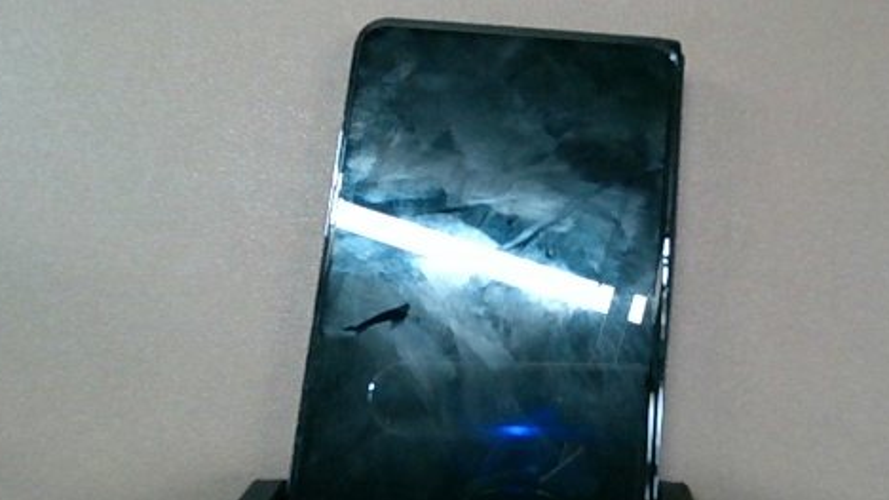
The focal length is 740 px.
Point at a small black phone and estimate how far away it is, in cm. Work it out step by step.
Position in the image: (473, 497)
Edge pixels: (308, 356), (661, 382)
Apparent size = sqrt((661 - 308)**2 + (382 - 356)**2) = 354 px
Actual size ~ 7.0 cm
Distance from the camera = focal length * actual size / apparent size = 740 * 7.0 / 354 = 14.6 cm
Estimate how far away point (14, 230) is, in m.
0.16
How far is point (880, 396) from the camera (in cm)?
15.7
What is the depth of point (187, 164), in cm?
16.6
